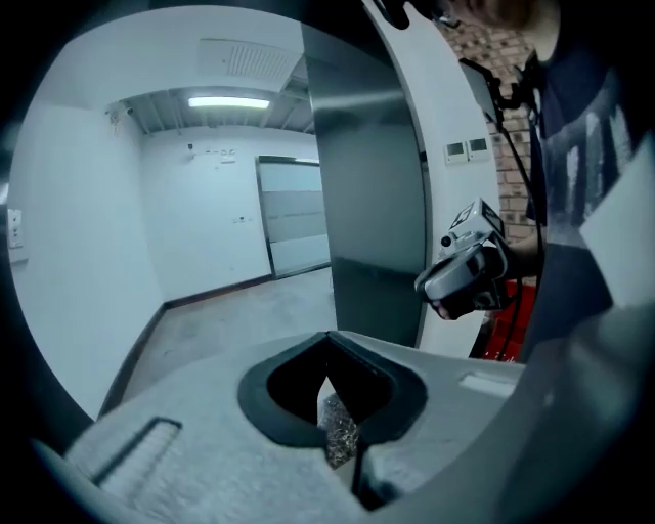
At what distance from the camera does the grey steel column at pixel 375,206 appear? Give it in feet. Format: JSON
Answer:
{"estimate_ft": 1.5}
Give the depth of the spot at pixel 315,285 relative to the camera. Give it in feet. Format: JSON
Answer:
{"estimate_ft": 9.3}
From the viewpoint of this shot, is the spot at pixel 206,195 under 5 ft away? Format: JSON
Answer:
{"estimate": false}
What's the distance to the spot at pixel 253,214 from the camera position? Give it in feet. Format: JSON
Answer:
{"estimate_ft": 9.3}
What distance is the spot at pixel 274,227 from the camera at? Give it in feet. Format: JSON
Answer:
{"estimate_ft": 10.3}
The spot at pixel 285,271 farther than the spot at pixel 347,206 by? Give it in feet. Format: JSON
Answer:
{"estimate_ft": 9.1}
